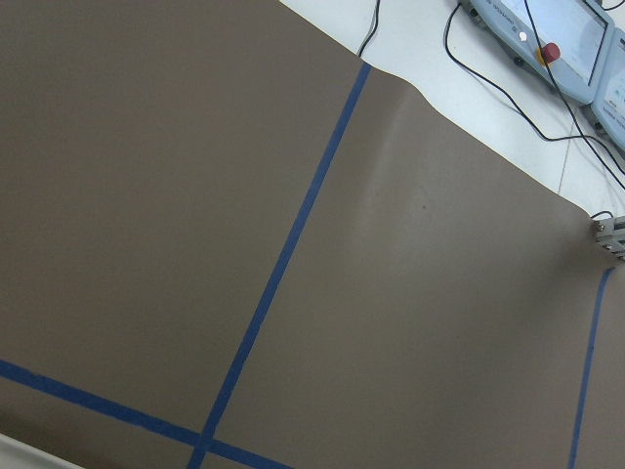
sensor-to-spot at <81, 291> distance	34 centimeters.
which nearer the spot at <162, 41> vs the spot at <474, 397>	The spot at <162, 41>.
depth at the spot at <442, 362>	46 centimeters.
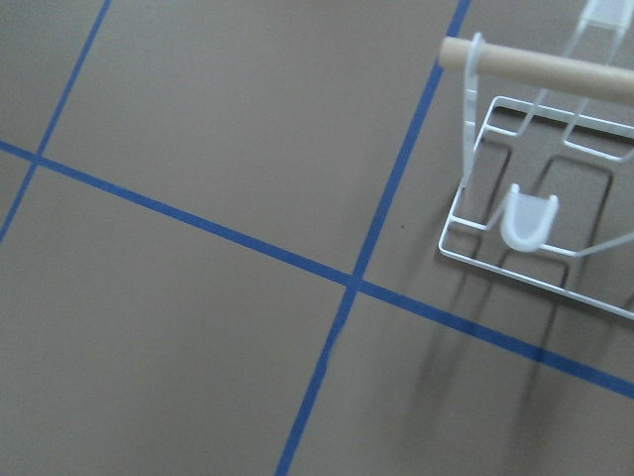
sensor-to-spot at <243, 370> distance	39 centimeters.
which nearer the spot at <256, 270> vs the spot at <162, 145>	The spot at <256, 270>.
depth at the spot at <293, 143>	42 centimeters.
